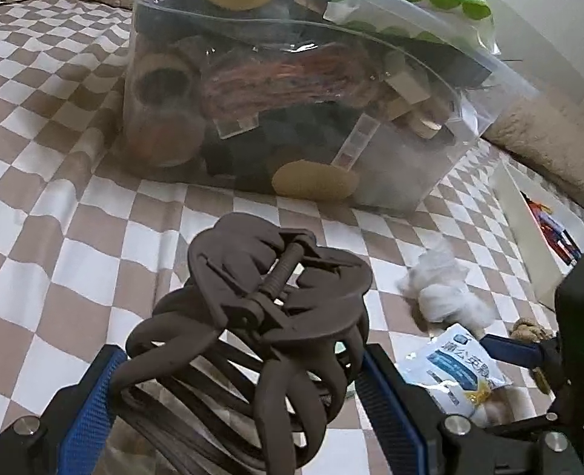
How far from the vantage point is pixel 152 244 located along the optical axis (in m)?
0.235

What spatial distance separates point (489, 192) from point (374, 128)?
0.382 m

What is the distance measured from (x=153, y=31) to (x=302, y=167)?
0.558 feet

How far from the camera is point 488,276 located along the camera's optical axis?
377 mm

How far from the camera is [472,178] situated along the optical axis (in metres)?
0.584

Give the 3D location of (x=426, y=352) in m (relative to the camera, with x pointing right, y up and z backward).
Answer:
(0.095, -0.077, -0.237)

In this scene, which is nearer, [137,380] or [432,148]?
[137,380]

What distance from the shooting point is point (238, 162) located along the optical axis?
307 mm

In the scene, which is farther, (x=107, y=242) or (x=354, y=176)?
(x=354, y=176)

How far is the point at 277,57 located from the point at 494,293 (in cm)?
31.3

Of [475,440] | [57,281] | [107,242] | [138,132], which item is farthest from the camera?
[138,132]

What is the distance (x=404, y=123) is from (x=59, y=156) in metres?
0.292

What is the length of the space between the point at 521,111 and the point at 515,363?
787 mm

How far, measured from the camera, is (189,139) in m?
0.280

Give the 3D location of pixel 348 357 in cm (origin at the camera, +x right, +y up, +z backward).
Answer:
(1.7, -3.3, -10.1)

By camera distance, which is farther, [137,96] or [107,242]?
[137,96]

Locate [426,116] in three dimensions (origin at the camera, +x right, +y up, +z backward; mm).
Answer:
(124, 108, -309)

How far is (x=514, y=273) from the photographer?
0.412 meters

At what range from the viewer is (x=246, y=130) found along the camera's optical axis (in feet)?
0.930

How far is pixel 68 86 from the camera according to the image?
31.7cm

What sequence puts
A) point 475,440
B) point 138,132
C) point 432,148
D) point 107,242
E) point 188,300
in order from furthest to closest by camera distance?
1. point 432,148
2. point 138,132
3. point 107,242
4. point 188,300
5. point 475,440

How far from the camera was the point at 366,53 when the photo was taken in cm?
24.8

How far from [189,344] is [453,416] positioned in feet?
0.215
